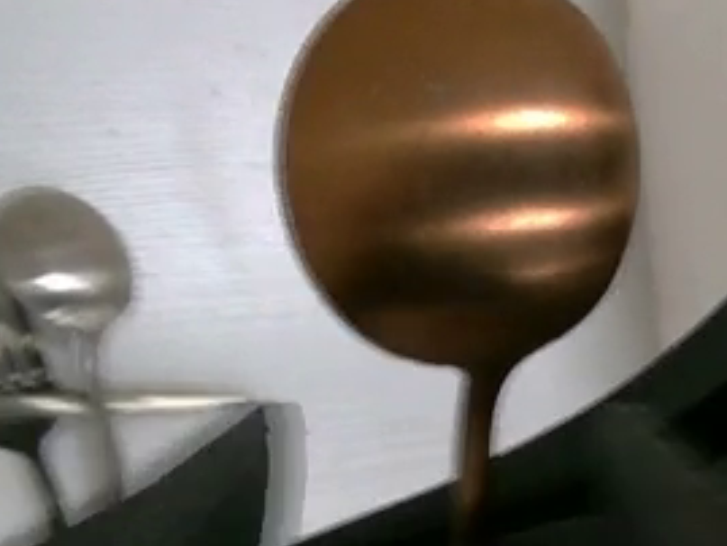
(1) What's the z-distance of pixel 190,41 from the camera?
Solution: Somewhere near 389 mm.
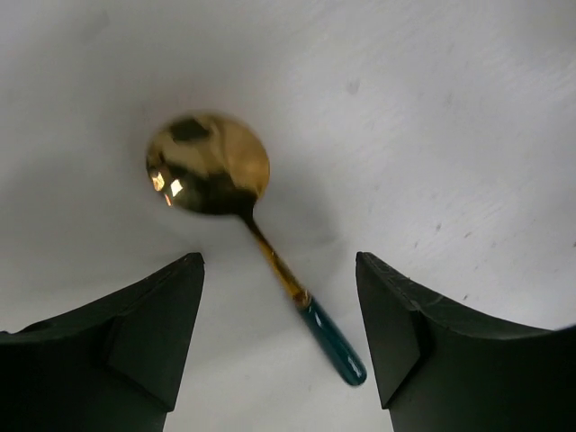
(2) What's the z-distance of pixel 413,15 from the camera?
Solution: Somewhere near 114 mm.
